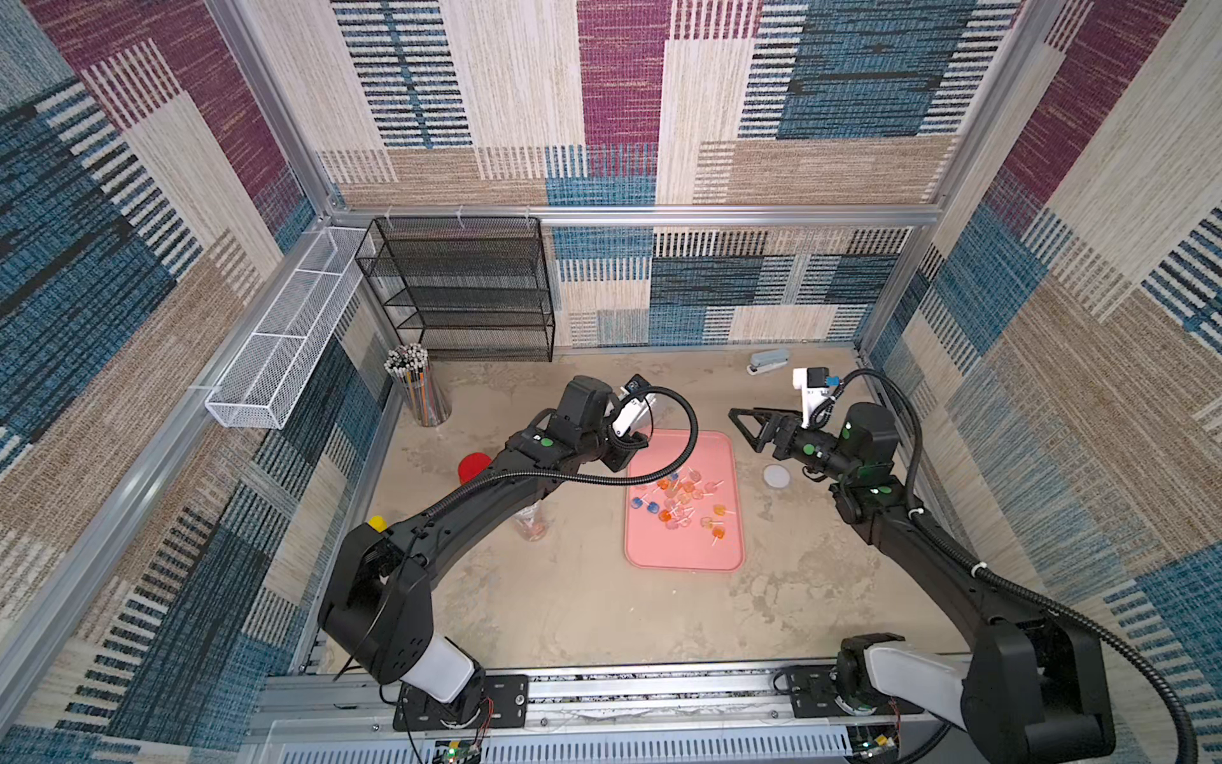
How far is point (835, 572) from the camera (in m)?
0.878
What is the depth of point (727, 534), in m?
0.919
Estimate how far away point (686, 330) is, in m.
1.235
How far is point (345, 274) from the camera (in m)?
0.839
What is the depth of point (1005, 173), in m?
0.815
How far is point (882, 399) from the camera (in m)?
1.183
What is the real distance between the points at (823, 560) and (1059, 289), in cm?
56.5
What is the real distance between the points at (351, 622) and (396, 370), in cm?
60.2
